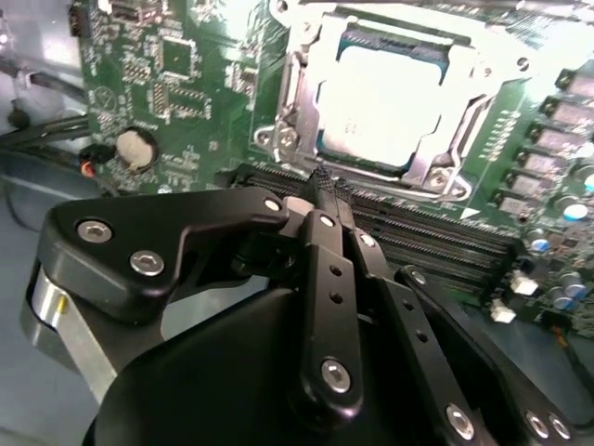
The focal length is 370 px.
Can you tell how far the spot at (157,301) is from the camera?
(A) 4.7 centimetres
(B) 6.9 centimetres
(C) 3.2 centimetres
B
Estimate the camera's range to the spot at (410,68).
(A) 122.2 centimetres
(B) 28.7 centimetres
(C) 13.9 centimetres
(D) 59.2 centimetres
C
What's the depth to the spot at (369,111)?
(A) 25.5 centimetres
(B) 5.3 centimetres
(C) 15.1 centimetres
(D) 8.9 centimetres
C
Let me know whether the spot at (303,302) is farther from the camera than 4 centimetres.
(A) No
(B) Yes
B
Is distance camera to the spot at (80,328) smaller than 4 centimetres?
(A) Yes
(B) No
B
